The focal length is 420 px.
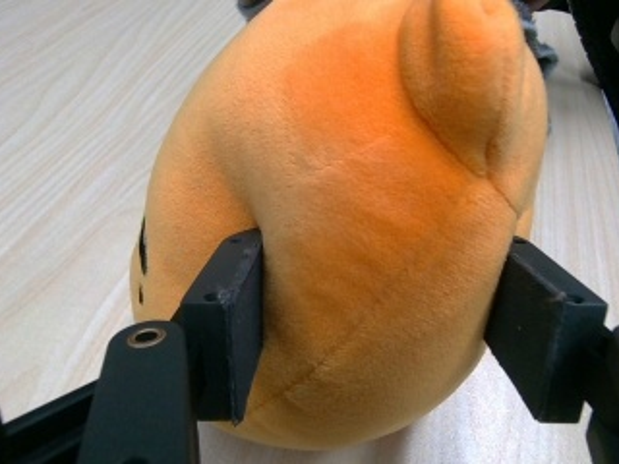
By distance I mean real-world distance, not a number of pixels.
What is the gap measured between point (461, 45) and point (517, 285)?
0.046m

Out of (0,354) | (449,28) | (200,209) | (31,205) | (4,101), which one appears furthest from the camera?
(4,101)

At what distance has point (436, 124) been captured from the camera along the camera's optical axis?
0.236 feet

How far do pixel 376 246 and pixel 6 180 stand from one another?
0.792ft

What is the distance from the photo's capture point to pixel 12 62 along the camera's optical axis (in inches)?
12.66

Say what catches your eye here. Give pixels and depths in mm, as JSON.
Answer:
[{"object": "orange plush toy", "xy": [351, 194], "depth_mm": 76}]

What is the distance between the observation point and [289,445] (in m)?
0.096

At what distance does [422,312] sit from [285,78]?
2.05 inches

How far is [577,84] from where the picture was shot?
0.287m

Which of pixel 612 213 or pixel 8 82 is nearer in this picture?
pixel 612 213

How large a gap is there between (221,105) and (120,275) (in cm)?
13.3

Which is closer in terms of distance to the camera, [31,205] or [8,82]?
[31,205]

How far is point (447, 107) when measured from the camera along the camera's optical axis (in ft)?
0.228

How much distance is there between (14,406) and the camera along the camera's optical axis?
0.158 meters

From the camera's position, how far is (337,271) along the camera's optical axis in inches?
3.12

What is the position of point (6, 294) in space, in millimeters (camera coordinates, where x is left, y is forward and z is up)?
(131, 190, -27)

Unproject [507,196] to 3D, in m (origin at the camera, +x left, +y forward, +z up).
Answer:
(-0.036, 0.075, 0.007)

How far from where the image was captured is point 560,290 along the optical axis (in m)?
0.070
